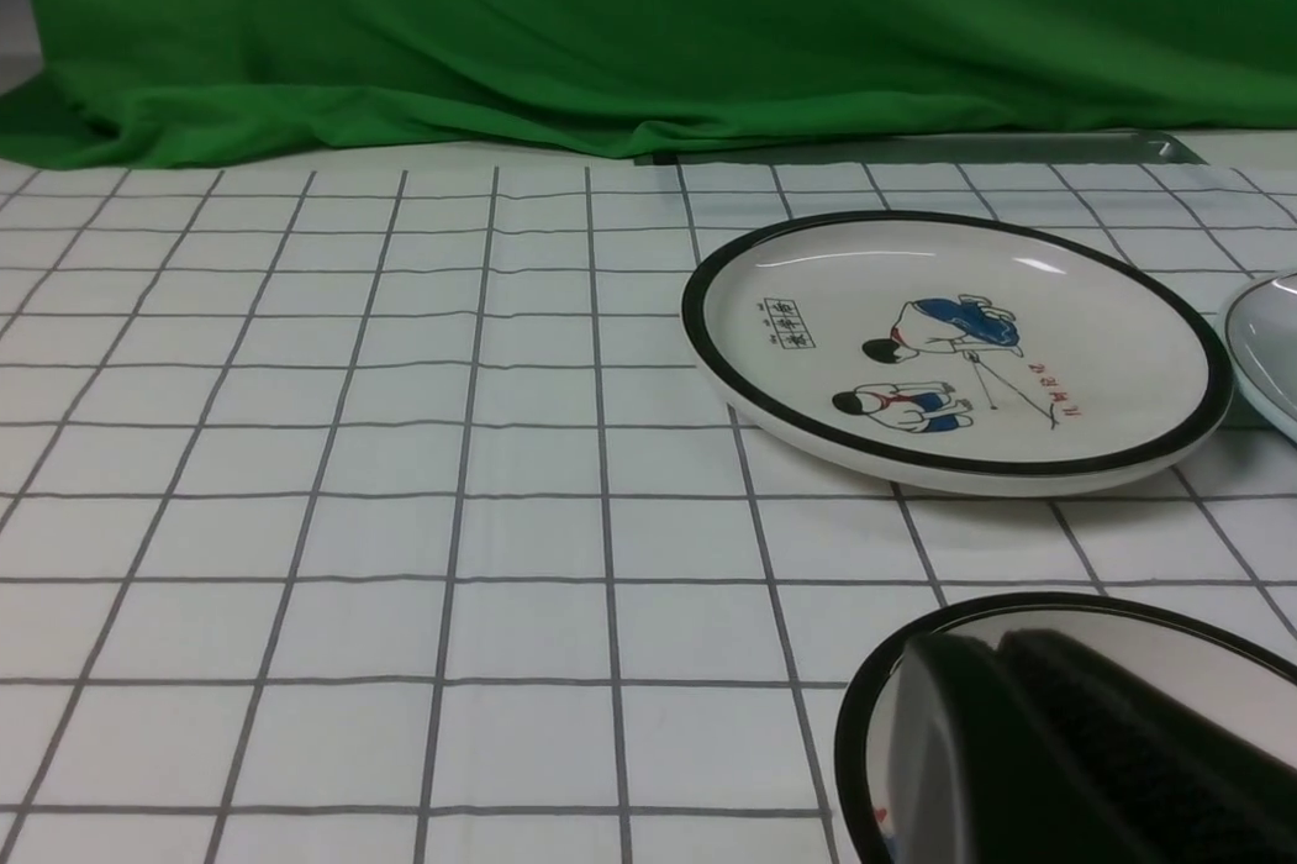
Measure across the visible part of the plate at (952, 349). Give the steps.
Real span ~ 18.3 cm
Opposite edges: (682, 315), (1231, 393)
Span in pixels = sqrt((1231 - 682)**2 + (393 - 315)**2) = 555 px
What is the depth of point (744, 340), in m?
0.428
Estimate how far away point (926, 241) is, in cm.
47.7
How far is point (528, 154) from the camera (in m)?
0.597
